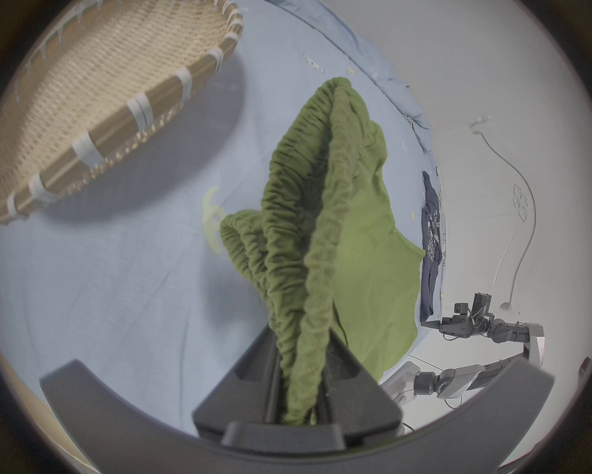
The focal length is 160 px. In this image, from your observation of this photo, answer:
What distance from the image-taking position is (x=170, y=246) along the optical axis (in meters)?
0.102

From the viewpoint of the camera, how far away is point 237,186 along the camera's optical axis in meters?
0.134

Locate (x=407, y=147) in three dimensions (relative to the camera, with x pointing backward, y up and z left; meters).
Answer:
(-0.471, 0.335, -0.417)

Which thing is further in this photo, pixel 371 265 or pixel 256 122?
pixel 371 265

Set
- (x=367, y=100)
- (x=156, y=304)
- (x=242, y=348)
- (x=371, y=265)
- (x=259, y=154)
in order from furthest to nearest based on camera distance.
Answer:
(x=367, y=100)
(x=371, y=265)
(x=259, y=154)
(x=242, y=348)
(x=156, y=304)

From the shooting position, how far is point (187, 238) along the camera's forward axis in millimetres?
110

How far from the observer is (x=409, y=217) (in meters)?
0.386

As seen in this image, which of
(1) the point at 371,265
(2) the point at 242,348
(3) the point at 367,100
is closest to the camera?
(2) the point at 242,348

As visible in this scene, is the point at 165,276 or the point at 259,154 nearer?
the point at 165,276

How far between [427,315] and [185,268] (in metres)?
0.690

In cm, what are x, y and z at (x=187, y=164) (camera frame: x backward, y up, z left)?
(-11.0, 6.0, 9.0)

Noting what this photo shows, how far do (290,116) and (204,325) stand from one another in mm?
243

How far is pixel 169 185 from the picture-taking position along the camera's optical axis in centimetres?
10.2

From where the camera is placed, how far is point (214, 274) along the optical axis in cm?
12.0

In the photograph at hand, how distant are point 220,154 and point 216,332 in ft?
0.517

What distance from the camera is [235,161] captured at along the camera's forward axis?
134 millimetres

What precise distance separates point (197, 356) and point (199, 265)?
0.082m

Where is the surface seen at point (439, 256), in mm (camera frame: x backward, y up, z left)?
(-599, -95, -692)

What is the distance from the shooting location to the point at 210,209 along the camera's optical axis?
4.76 inches

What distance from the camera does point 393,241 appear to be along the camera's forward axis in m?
0.259

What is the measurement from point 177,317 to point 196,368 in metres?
0.053

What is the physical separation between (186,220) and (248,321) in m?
0.102

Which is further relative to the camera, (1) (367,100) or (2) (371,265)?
(1) (367,100)
